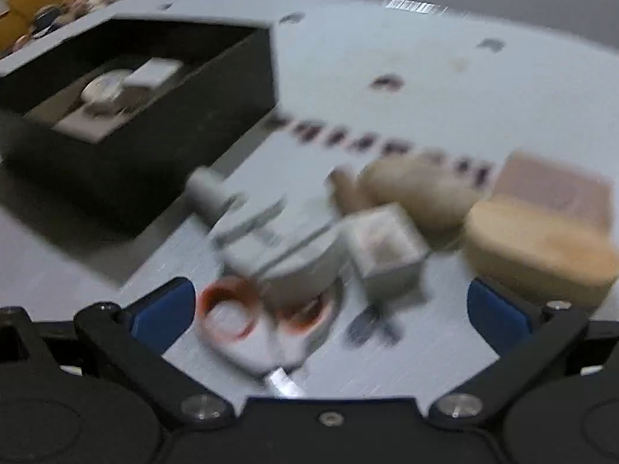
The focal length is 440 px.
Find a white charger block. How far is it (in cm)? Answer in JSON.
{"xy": [389, 251], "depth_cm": 20.1}
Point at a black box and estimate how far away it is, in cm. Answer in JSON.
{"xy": [125, 177], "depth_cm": 21.9}
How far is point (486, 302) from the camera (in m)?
0.110
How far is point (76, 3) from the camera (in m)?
1.100
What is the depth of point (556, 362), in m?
0.068
